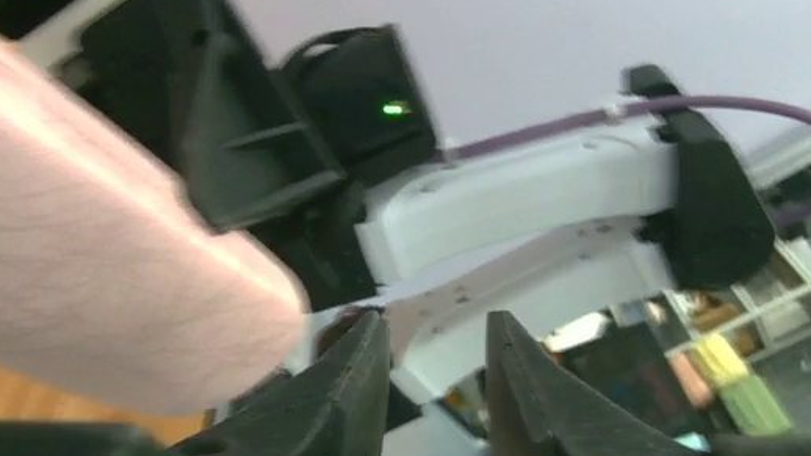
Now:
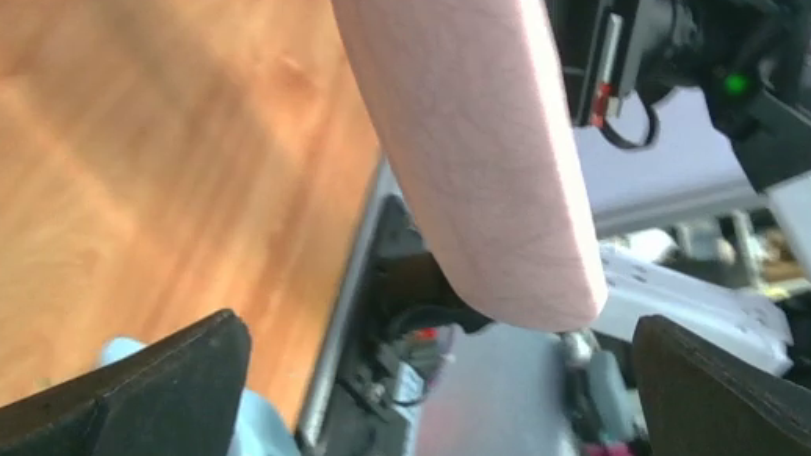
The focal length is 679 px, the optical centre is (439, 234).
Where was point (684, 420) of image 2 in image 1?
on the gripper
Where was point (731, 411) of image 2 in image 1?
on the gripper
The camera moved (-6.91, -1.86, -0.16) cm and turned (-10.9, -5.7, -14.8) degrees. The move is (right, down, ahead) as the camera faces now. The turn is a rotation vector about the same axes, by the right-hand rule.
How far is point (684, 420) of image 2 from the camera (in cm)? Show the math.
Same point in image 1: it moves with the camera, so can't triangulate
Depth ~ 11.5 cm
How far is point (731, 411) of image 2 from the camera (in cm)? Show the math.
Same point in image 1: it moves with the camera, so can't triangulate
Depth ~ 9.7 cm
